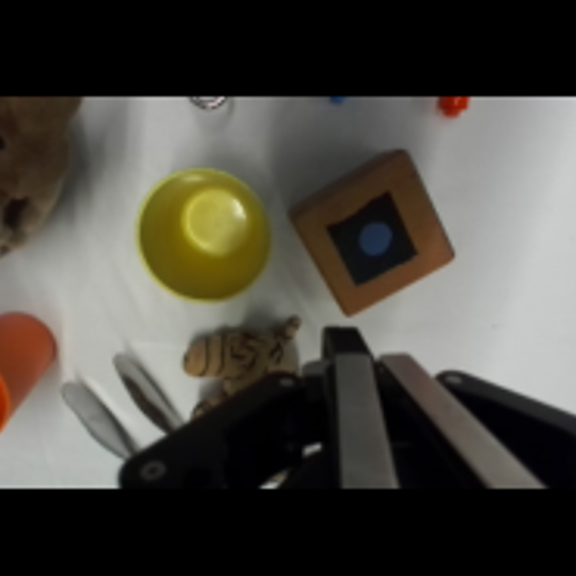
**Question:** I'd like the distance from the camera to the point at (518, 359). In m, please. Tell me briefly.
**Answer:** The camera sees the point at (518, 359) at a depth of 0.347 m.

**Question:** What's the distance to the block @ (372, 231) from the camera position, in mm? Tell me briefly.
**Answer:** The block @ (372, 231) has a depth from the camera of 272 mm.

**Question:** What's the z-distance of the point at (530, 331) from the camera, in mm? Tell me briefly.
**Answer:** From the viewpoint of this photo, the point at (530, 331) is 340 mm away.

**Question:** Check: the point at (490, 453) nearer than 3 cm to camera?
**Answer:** no

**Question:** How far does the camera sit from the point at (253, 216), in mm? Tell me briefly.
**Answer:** From where the picture was taken, the point at (253, 216) is about 282 mm away.

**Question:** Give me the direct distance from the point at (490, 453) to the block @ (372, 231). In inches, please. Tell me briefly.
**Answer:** Going straight from the point at (490, 453) to the block @ (372, 231) covers 8.2 in.

